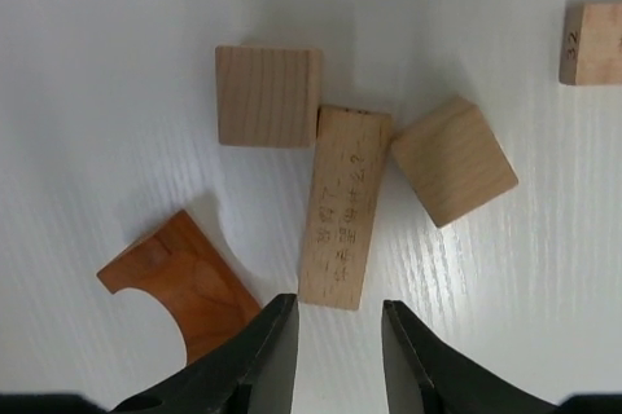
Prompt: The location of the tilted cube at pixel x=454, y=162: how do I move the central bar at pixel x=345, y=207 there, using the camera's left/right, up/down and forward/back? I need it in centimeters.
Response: 3.4 centimeters right, then 1.3 centimeters up, then 2.4 centimeters back

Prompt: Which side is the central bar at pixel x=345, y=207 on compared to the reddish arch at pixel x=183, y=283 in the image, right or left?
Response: Right

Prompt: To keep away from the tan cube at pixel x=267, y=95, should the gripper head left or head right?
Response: Right

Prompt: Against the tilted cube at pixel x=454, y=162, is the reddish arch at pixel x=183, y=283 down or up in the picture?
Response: Down

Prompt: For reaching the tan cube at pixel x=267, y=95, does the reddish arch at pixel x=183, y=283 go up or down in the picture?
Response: Up

